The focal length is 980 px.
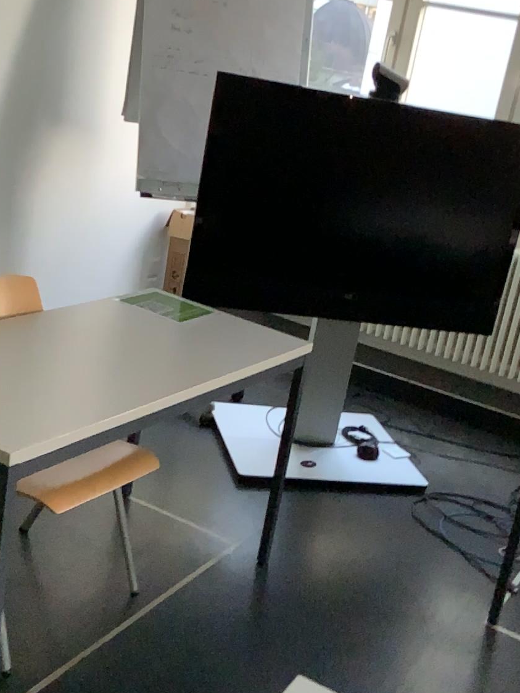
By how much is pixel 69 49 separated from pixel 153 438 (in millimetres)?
1540

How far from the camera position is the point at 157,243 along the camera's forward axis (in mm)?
4601

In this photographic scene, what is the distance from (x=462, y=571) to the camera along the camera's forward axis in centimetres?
319

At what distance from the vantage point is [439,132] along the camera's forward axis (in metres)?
3.62

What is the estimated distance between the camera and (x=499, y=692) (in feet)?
8.61

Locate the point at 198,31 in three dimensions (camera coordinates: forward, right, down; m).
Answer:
(3.76, -0.23, -1.22)

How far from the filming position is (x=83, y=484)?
228 cm

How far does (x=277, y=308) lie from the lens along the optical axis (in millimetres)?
3706

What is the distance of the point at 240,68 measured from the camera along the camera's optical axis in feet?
12.6

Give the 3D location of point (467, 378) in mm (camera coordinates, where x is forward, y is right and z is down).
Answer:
(4649, 985, 149)

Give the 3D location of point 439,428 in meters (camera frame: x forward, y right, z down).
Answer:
(4.40, 0.81, 0.37)

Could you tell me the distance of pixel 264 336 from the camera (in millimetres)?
2760

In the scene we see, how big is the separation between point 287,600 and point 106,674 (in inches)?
25.0

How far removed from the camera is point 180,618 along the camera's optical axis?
8.85 ft

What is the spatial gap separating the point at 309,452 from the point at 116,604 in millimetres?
1333

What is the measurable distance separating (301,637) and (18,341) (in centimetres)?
111
